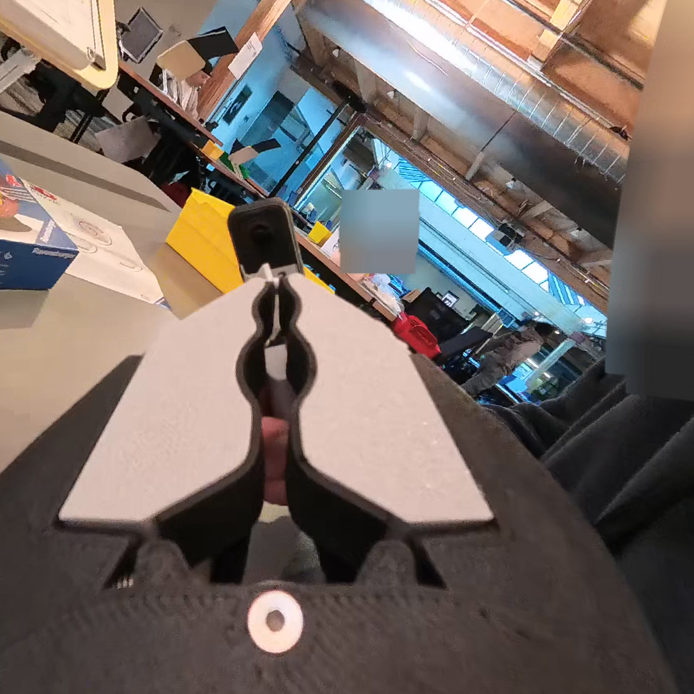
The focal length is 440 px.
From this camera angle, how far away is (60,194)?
52.6 cm

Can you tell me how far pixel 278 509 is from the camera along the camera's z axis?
1.188 ft

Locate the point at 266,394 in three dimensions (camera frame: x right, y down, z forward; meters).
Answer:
(-0.050, 0.026, 0.249)

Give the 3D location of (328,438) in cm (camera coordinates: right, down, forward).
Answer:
(-0.5, 1.5, 7.7)

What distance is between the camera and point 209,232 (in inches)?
26.85

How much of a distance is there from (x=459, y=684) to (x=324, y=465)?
31 millimetres

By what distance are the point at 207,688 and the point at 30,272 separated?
372mm

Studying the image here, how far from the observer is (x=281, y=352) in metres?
0.254

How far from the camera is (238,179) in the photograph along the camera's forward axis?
12.179 feet

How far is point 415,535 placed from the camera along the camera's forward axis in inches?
2.60

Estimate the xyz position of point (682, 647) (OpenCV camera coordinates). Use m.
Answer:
(0.141, 0.130, 0.231)

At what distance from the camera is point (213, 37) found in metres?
2.437

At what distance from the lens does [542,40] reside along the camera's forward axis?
3577mm

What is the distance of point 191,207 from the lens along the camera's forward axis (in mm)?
676
